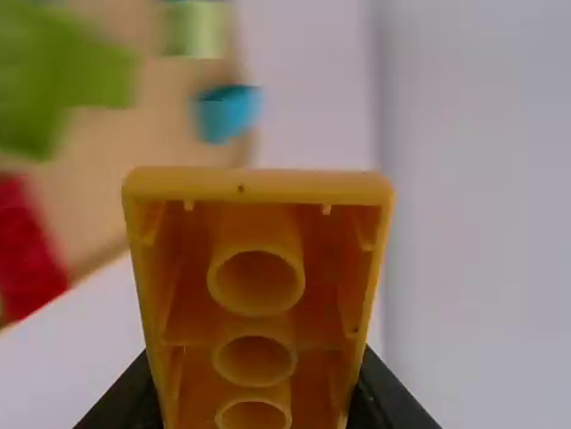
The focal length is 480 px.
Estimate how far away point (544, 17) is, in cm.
38.9
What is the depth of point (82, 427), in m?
0.061
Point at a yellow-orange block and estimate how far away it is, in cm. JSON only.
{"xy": [258, 193], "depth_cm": 6.1}
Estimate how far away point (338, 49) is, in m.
0.413
